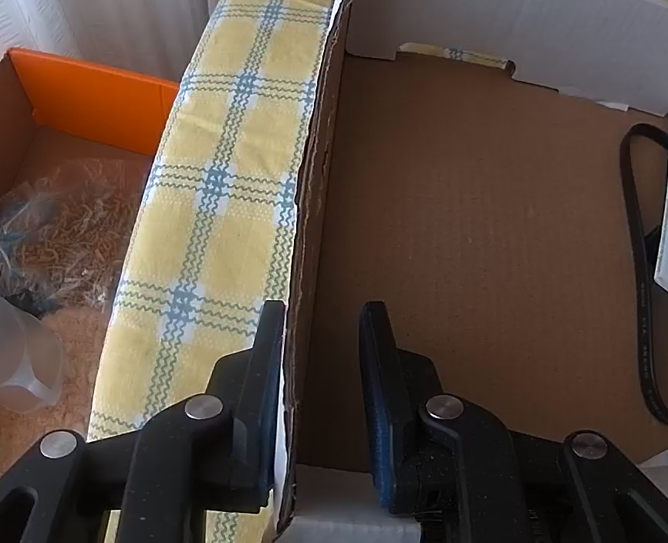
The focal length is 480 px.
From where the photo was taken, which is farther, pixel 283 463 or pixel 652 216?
pixel 652 216

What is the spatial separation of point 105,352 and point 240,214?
0.226ft

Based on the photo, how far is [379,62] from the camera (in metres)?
0.185

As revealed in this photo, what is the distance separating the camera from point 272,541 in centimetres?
7.4

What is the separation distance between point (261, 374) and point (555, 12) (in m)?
0.166

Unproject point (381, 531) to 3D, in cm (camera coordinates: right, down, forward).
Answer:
(0.8, 4.2, 6.9)

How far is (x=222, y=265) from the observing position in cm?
16.1

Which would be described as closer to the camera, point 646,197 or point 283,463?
point 283,463

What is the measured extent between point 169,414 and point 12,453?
254 mm

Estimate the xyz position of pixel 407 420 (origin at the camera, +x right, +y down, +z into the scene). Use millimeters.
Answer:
(13, 27, 81)

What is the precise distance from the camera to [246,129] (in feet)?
0.583

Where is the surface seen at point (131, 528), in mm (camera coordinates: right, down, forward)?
(-27, 36, 54)

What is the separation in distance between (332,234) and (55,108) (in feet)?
0.843

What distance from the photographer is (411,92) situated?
0.593ft

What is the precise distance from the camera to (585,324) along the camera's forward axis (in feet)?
0.503

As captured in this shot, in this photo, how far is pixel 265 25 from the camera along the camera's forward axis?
19.6 cm

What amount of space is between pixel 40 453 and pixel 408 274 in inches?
4.73

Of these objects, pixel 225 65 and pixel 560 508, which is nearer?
pixel 560 508

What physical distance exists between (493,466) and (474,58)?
0.558ft

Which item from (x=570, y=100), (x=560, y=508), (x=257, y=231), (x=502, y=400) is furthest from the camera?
(x=570, y=100)

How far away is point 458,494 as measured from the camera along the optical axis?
6.6 cm

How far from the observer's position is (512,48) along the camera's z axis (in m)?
0.170

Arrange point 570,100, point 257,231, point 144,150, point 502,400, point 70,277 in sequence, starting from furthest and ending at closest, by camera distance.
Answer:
point 144,150 → point 70,277 → point 570,100 → point 257,231 → point 502,400
